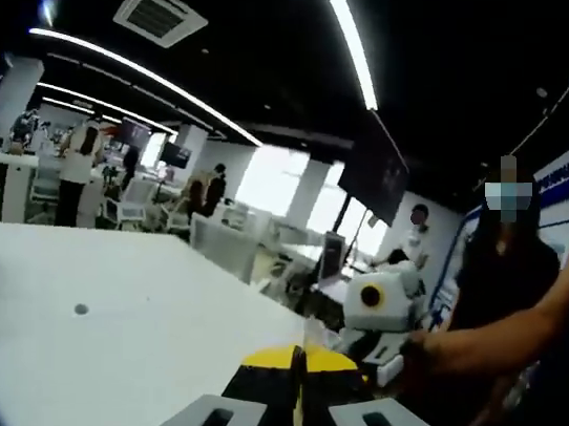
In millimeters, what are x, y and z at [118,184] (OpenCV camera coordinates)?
(-1995, -415, 2104)

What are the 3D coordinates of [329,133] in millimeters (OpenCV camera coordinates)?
(830, -1544, 4043)

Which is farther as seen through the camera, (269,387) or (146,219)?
(146,219)

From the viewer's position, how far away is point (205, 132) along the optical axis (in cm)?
581.9

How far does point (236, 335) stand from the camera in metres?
0.533

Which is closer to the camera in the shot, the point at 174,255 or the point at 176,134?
the point at 174,255

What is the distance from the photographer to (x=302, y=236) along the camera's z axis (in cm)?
431.3

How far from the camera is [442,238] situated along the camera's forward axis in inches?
139.53

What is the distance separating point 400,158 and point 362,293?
3.419ft

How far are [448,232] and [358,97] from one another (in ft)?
10.131

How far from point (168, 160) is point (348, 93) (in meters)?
2.799

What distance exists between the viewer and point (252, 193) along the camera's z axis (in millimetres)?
5471

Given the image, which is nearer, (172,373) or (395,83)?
(172,373)

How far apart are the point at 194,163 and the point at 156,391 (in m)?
6.435

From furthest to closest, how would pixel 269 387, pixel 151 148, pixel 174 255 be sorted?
pixel 151 148 > pixel 174 255 > pixel 269 387

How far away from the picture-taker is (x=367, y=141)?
0.783 meters

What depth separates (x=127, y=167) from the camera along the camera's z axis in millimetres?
2167

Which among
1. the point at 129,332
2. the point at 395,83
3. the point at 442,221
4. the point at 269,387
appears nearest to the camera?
the point at 269,387

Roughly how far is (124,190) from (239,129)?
10.474 ft

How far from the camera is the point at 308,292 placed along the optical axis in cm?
98.1

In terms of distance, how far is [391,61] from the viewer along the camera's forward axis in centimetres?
167.4

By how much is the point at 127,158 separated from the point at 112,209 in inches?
24.48

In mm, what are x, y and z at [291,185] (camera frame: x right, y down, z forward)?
(155, -647, 5154)
